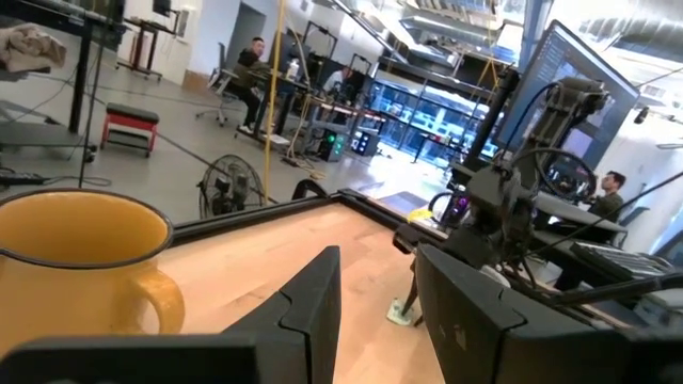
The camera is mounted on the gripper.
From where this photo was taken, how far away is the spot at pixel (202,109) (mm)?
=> Maybe 5136 mm.
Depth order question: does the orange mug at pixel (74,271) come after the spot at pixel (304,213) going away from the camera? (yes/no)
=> No
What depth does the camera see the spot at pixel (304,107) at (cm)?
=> I'd say 434.5 cm.
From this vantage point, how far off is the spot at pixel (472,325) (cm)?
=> 7.0 cm.
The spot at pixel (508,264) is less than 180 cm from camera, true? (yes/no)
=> Yes
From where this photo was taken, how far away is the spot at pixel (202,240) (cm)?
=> 45.4 cm.
